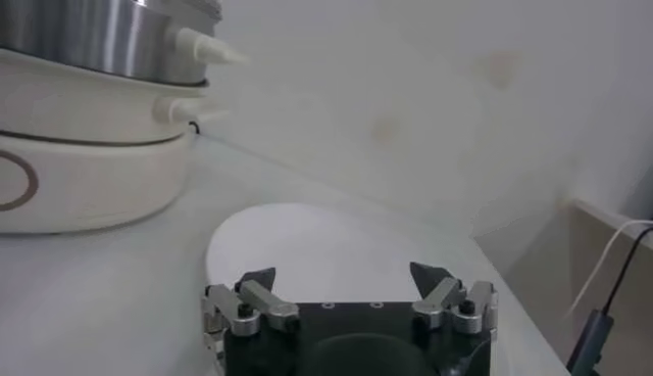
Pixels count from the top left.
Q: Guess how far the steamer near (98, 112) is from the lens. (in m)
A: 0.26
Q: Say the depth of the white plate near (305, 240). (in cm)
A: 42
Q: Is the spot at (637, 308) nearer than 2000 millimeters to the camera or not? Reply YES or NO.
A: YES
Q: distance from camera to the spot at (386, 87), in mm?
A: 646
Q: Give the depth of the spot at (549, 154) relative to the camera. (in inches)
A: 26
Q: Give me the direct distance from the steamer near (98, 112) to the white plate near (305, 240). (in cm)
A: 25
